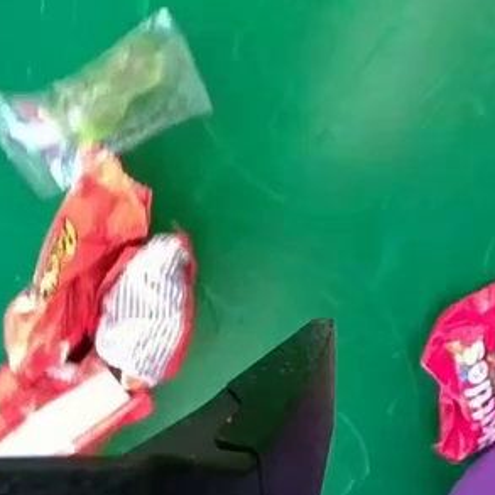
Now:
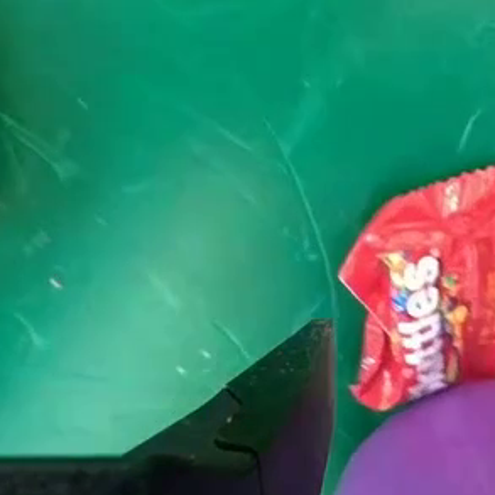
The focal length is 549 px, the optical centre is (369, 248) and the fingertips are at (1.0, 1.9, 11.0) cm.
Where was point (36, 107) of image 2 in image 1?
[224, 280]
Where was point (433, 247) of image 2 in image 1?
[478, 334]
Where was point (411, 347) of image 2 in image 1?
[475, 406]
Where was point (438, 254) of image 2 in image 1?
[483, 339]
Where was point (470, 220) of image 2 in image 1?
out of view
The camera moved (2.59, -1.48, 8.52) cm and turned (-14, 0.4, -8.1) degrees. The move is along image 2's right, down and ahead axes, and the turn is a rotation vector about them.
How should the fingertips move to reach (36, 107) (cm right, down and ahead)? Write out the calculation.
Match in image 1: (224, 280)
Lens distortion: small
Corrected for the turn = (224, 280) rotated by (14, -0.4, 8.1) degrees = (223, 123)
Shift in x = 223 - 36 = 187 px
Pixels from centre = 223 - 369 = -146 px
Depth = (focal length × move right - pixels from centre × move ahead) / shift = (549 × 2.59 - (-146) × 8.52) / 187 = (1421.91 - (-1243.92)) / 187 = 2665.83 / 187 = 14.3 cm
Right of the camera = (x - centre x) × depth / focal length = (36 - 369) × 14.3 / 549 = -8.7 cm
Down from the camera = (y - centre y) × depth / focal length = (107 - 248) × 14.3 / 549 = -3.7 cm
From the fingertips = (right, down, depth) - fingertips = (-8.7, -3.7, 14.3) - (1.0, 1.9, 11.0) = (-9.7, -5.6, 3.3) cm
Is that point where the fingertips would close? no
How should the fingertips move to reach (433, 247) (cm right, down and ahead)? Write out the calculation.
Match in image 1: (478, 334)
Lens distortion: small
Corrected for the turn = (478, 334) rotated by (14, -0.4, 8.1) degrees = (469, 214)
Shift in x = 469 - 433 = 36 px
Pixels from centre = 469 - 369 = 100 px
Depth = (focal length × move right - pixels from centre × move ahead) / shift = (549 × 2.59 - 100 × 8.52) / 36 = (1421.91 - 852) / 36 = 569.91 / 36 = 15.8 cm
Right of the camera = (x - centre x) × depth / focal length = (433 - 369) × 15.8 / 549 = 1.8 cm
Down from the camera = (y - centre y) × depth / focal length = (247 - 248) × 15.8 / 549 = 0.0 cm
From the fingertips = (right, down, depth) - fingertips = (1.8, 0.0, 15.8) - (1.0, 1.9, 11.0) = (0.8, -1.9, 4.8) cm
Is that point where the fingertips would close? no
